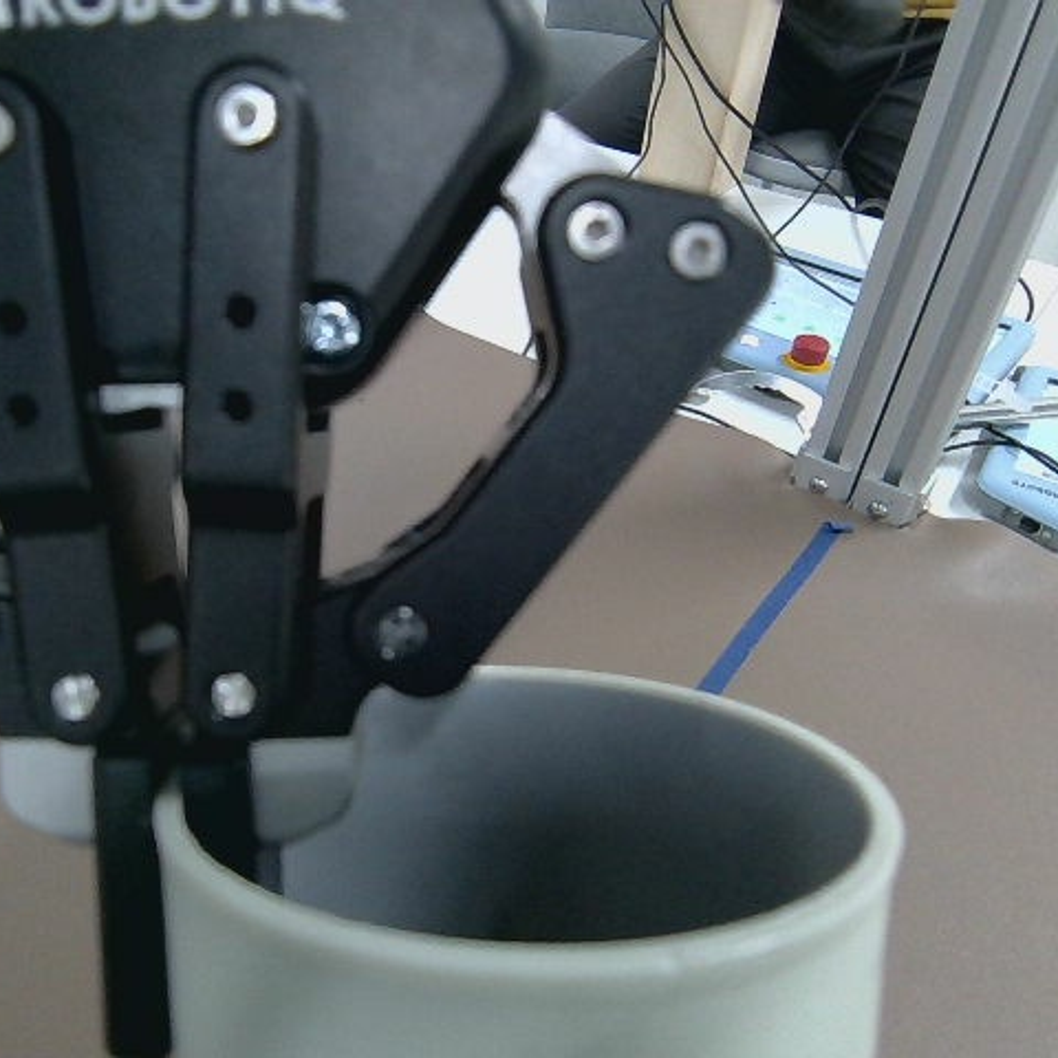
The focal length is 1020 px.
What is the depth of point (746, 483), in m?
0.581
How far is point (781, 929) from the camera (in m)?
0.096
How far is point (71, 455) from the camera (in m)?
0.109
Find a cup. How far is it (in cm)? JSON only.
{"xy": [576, 865], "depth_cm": 16.0}
